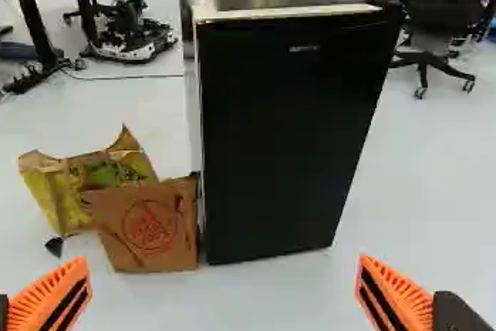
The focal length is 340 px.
The width across the brown bag @ column 151, row 226 works out to 32 centimeters.
